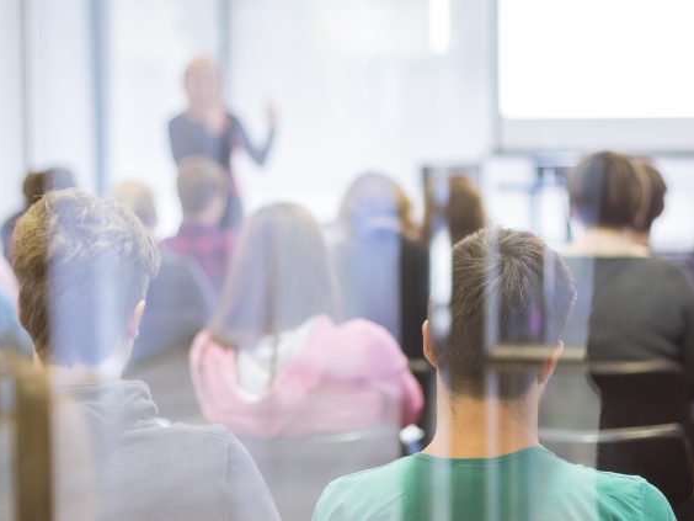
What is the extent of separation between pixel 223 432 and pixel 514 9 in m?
3.66

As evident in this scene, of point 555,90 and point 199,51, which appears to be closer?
point 555,90

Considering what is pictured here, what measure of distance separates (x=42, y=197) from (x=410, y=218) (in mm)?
1410

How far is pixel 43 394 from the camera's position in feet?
4.65

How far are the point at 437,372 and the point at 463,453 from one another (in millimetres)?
116

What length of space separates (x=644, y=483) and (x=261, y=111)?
4896 mm

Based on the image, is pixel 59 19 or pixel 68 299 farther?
pixel 59 19

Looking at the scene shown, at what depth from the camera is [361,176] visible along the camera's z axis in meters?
2.90

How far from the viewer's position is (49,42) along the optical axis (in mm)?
4645

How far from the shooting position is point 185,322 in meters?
2.56

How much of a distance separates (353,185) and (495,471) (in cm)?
185

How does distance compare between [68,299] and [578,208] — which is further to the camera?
[578,208]

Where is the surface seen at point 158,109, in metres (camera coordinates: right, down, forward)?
(-1.09, -0.87, 5.67)

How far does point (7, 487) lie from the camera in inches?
61.4

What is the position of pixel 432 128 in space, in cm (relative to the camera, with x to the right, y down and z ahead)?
(50, -76, 561)

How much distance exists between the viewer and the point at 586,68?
14.0 ft

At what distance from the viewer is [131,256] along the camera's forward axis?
126 centimetres

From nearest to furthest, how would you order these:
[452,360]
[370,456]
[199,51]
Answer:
[452,360], [370,456], [199,51]

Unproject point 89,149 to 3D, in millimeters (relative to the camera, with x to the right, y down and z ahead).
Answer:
(-1380, -594, 5278)

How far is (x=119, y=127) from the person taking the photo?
5515mm

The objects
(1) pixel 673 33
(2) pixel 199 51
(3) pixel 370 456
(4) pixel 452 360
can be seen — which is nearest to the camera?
(4) pixel 452 360

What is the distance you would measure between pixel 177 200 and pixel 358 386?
132cm

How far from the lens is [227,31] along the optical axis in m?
5.69
